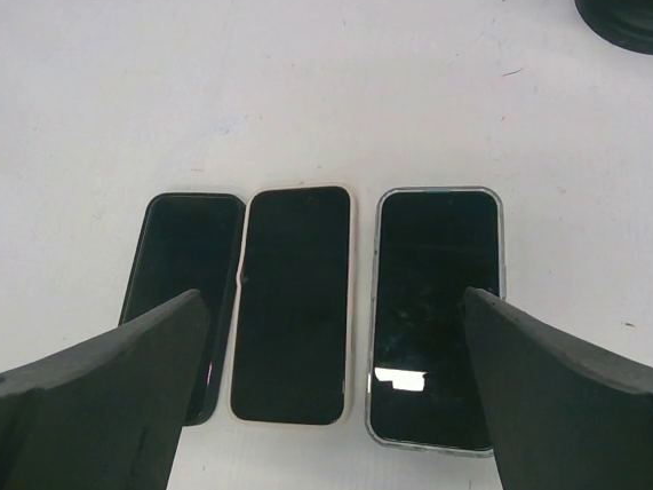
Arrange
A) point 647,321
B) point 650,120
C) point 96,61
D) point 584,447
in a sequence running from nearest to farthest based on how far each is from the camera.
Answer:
point 584,447
point 647,321
point 650,120
point 96,61

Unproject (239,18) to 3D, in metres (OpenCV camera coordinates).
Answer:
(-0.072, -0.188, 0.373)

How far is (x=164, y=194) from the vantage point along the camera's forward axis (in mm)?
323

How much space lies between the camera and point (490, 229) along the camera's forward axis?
0.844ft

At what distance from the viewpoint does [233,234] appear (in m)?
0.30

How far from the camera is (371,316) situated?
26.0cm

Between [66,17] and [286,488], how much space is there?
45.5 cm

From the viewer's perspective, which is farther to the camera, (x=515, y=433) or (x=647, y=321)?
(x=647, y=321)

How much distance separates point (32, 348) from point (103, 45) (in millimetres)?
267

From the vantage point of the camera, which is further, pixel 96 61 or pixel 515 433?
pixel 96 61

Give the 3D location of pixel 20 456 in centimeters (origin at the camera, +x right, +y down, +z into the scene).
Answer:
(-4.4, 3.0, 6.4)

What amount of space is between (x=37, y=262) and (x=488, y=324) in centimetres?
34.6

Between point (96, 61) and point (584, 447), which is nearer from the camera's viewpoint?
point (584, 447)

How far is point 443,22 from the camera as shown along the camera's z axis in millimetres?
323

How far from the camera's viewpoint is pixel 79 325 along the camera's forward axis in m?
0.32

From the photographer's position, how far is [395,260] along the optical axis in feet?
0.87

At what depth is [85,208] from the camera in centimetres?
34.9

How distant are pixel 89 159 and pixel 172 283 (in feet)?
0.48

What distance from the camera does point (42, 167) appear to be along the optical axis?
37.4cm

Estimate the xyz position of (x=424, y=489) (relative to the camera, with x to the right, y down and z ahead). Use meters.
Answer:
(0.052, 0.129, 0.232)

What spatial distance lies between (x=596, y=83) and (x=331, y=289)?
21.5cm

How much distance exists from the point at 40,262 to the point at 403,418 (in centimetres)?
29.1

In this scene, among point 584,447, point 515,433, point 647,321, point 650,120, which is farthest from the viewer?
point 650,120
